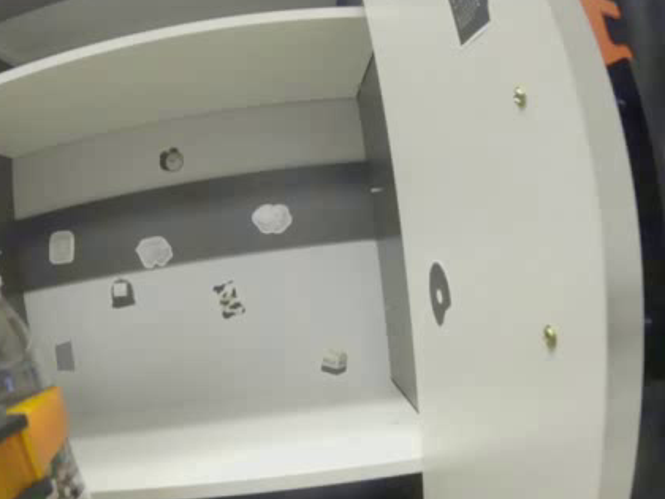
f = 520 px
Prompt: The spot at pixel column 385, row 192 or the spot at pixel column 649, row 149: which one is nearer the camera?
A. the spot at pixel column 649, row 149
B. the spot at pixel column 385, row 192
Response: B.

Prompt: Work out how far the spot at pixel column 594, row 216 is from the camera's viewpoint.
A. 9 in
B. 2 in
C. 3 in
D. 5 in
Response: D.

Prompt: Find the depth of the spot at pixel column 216, row 293.
A. 26 in
B. 18 in
Response: A.

Prompt: What's the as-the-crow-flies distance from the spot at pixel column 67, row 276 to the spot at pixel column 594, row 216?
A. 5 in
B. 2 in
C. 26 in
D. 12 in
Response: C.

Prompt: Depth check: which is nearer the camera, the spot at pixel column 67, row 276 or the spot at pixel column 448, row 102?
A. the spot at pixel column 448, row 102
B. the spot at pixel column 67, row 276
Response: A.

Prompt: Report the depth value at the spot at pixel column 91, row 385.
A. 24 in
B. 12 in
C. 47 in
D. 90 in
Response: A.

